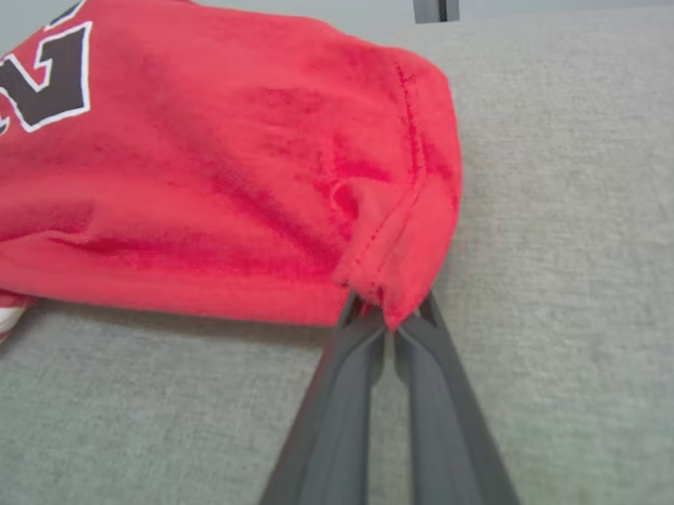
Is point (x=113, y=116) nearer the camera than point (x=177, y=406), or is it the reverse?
point (x=177, y=406)

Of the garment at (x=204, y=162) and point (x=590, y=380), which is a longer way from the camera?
garment at (x=204, y=162)

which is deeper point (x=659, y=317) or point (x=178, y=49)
point (x=178, y=49)

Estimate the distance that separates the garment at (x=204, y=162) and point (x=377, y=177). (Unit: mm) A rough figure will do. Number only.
62

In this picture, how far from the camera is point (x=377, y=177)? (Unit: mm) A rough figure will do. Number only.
131

